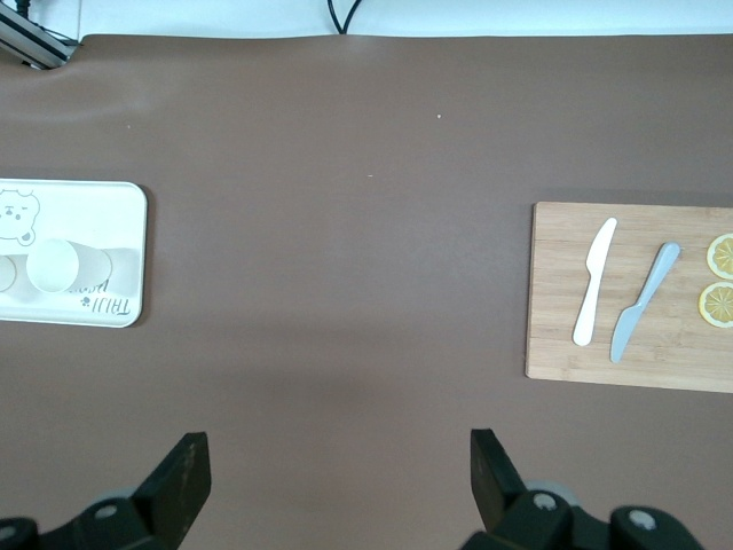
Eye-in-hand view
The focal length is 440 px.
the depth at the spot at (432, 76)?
62.8 cm

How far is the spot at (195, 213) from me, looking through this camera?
66.5 cm

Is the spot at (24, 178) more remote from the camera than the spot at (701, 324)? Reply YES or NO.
YES

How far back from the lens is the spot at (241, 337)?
65.4 cm

